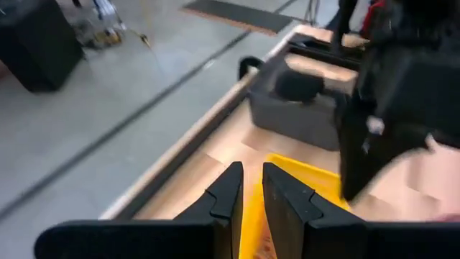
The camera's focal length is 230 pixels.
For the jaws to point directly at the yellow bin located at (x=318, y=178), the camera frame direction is down.
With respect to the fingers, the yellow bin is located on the right.
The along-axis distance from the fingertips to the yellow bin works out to one hundred eighty-three millimetres.
